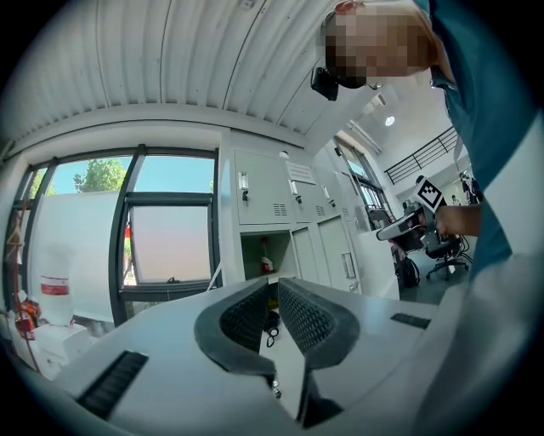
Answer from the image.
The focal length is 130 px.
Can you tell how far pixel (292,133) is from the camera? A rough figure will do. Approximately 1.8 m
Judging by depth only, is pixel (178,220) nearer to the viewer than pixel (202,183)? Yes
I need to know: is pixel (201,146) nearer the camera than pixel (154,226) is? No
